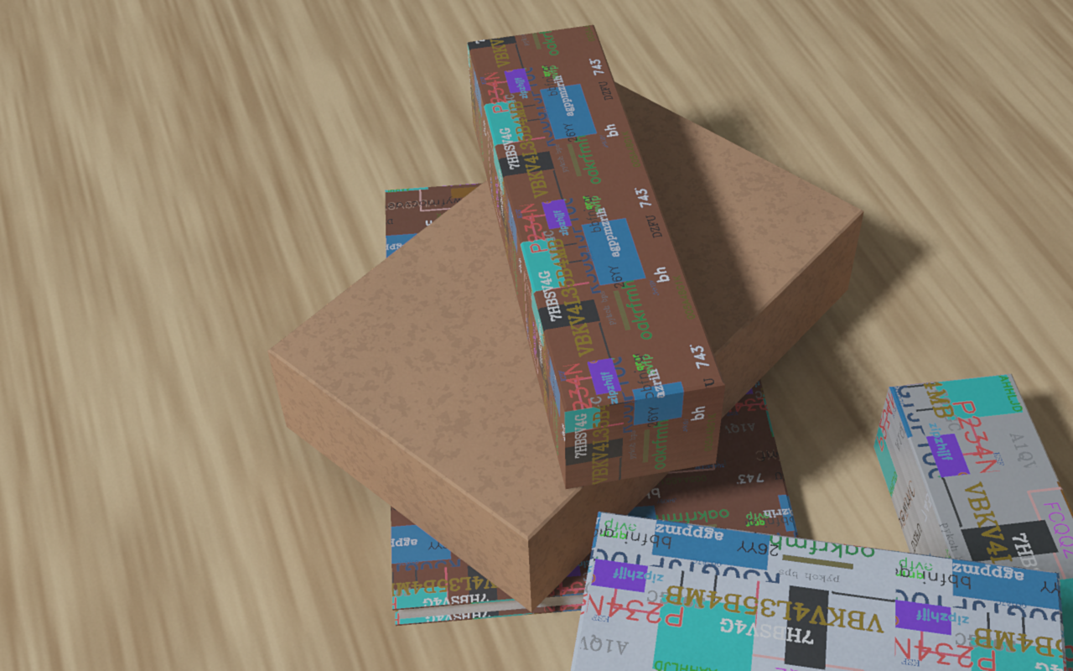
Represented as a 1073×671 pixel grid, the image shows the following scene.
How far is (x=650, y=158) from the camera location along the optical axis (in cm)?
54.7

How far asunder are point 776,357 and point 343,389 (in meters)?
0.165

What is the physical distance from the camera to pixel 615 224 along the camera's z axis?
18.35 inches

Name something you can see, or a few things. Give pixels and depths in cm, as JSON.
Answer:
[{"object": "box", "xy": [592, 262], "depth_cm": 45.5}]

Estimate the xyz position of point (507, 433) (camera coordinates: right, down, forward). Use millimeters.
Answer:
(-9, 32, 462)

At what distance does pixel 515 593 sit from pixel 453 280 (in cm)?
11.4

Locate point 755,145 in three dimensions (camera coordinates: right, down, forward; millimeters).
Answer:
(97, -84, 634)

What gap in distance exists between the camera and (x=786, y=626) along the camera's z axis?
294 mm

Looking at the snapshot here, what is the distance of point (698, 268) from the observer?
50.8 cm

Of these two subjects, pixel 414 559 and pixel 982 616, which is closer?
pixel 982 616

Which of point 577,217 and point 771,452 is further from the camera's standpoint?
point 771,452

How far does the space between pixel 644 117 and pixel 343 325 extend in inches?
6.05

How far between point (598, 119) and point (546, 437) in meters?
0.117

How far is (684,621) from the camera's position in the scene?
0.295m

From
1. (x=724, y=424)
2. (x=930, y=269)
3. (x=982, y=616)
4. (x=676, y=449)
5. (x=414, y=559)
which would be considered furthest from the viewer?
(x=930, y=269)

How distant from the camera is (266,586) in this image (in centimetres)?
49.0

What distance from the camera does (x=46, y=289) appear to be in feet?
1.920

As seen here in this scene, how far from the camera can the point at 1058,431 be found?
1.726ft
